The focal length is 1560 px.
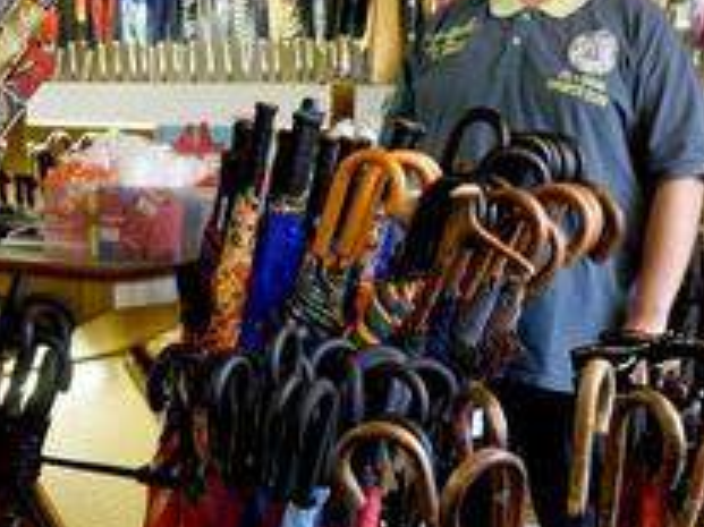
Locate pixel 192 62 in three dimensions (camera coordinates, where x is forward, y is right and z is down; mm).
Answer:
(5405, -552, -688)

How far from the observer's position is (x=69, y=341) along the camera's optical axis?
8.80 ft

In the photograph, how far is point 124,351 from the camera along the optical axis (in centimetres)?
337

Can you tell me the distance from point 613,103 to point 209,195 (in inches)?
32.9

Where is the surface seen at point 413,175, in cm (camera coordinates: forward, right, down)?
(248, 9, -14)

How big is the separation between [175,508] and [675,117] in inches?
44.9

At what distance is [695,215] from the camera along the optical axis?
300 cm

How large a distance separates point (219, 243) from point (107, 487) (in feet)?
2.55

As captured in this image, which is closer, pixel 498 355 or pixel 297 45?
pixel 498 355

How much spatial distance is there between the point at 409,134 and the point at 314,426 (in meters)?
0.62

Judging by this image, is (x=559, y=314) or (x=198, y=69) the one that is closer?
(x=559, y=314)

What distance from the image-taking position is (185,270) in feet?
9.20

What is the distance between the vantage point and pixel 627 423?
1.86 m

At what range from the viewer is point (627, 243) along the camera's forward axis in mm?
3023

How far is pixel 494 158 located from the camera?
2.42 metres

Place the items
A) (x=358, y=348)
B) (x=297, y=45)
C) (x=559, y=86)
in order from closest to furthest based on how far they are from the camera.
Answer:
(x=358, y=348) → (x=559, y=86) → (x=297, y=45)

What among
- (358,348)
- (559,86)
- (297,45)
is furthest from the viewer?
(297,45)

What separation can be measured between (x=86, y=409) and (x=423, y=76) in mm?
976

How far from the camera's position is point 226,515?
238 cm

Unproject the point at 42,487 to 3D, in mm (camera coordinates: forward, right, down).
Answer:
(3021, -608, 442)

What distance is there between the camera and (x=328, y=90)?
5089mm

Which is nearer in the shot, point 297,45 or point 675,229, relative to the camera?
point 675,229

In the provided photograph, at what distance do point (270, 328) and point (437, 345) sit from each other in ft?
0.88
